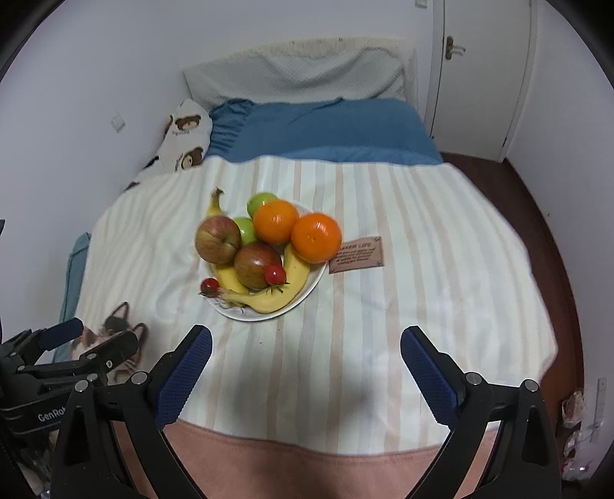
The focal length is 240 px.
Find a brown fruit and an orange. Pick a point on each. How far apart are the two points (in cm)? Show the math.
Brown fruit: pixel (254, 257), depth ≈ 29.1 cm
Orange: pixel (316, 233), depth ≈ 27.2 cm
Gap across the image ≈ 8.1 cm
Depth gap = 29.1 - 27.2 = 1.9 cm
Total distance = √(gap across the image² + depth gap²) = √(8.1² + 1.9²) = 8.3 cm
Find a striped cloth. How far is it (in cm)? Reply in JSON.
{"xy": [318, 376], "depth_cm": 23.9}
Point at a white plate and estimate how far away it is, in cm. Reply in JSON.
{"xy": [246, 314], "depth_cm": 30.4}
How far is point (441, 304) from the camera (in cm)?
23.9
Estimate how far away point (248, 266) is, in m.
0.289
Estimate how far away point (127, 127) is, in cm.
83.0
